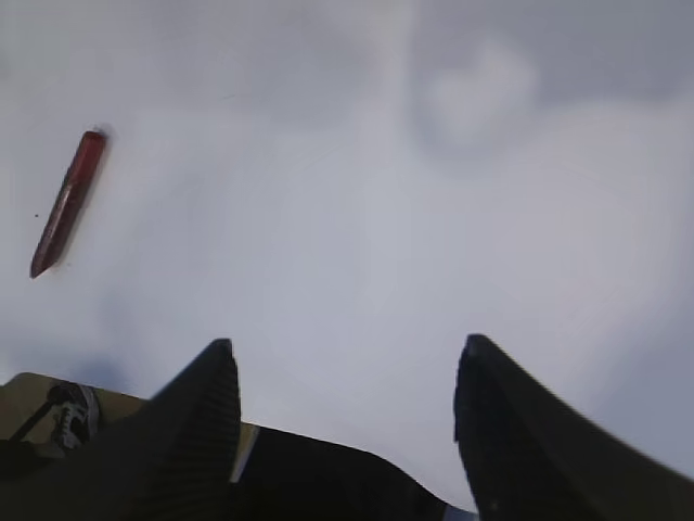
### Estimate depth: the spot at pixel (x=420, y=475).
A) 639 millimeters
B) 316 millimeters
B) 316 millimeters

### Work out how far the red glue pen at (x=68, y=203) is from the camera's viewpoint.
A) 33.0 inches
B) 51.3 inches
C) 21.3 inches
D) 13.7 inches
D) 13.7 inches

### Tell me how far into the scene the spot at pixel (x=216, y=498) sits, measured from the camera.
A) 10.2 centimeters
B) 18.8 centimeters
A) 10.2 centimeters

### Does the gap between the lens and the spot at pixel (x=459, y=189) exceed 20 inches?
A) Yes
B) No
B) No

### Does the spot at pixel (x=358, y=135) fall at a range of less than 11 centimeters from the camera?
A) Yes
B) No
B) No

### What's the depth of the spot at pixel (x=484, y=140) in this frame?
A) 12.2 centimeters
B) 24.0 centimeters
B) 24.0 centimeters

